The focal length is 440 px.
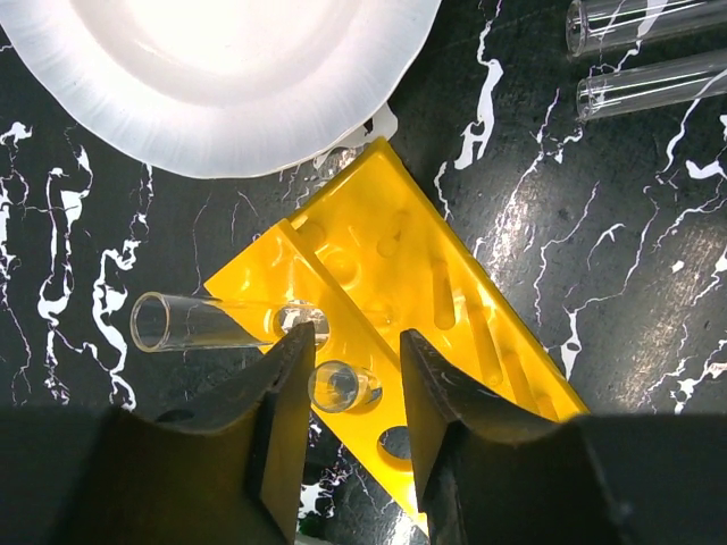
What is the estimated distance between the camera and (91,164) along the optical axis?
9.93 inches

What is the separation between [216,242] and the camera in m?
0.256

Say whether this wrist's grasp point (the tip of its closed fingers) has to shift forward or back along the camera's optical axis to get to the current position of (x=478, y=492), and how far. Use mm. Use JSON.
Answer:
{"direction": "back", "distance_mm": 90}

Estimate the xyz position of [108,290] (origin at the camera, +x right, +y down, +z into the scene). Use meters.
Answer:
(-0.162, 0.008, 0.277)

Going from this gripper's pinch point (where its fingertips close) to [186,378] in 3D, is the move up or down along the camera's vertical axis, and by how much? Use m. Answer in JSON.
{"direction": "down", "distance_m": 0.048}

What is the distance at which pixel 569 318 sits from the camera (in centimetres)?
24.0

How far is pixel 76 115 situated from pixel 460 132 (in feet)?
0.594

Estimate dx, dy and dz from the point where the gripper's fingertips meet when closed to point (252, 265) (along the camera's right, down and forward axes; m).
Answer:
(-0.038, -0.023, 0.009)

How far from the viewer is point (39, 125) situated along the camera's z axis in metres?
0.249

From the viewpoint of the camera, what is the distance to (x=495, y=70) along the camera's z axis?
208 millimetres

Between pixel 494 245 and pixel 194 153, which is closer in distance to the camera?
pixel 194 153

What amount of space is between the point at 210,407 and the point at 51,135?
0.253 metres

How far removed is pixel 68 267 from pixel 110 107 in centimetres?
12.5

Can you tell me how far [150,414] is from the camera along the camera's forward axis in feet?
0.998

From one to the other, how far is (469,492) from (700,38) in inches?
8.99

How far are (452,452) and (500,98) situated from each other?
7.33 inches

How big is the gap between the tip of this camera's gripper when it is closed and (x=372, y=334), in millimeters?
15

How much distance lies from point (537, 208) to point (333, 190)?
10.4cm

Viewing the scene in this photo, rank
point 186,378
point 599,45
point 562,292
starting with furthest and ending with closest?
point 186,378
point 562,292
point 599,45

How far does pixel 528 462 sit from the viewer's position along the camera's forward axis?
0.047 m

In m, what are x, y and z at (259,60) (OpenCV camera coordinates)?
(-0.051, -0.104, 0.211)

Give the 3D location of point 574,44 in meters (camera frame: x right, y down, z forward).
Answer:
(0.095, -0.105, 0.198)

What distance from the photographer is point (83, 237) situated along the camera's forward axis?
268 mm

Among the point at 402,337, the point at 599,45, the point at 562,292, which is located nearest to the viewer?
the point at 402,337

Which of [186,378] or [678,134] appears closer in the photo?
[678,134]

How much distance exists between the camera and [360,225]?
0.723 ft

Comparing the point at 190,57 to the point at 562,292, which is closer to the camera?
the point at 190,57
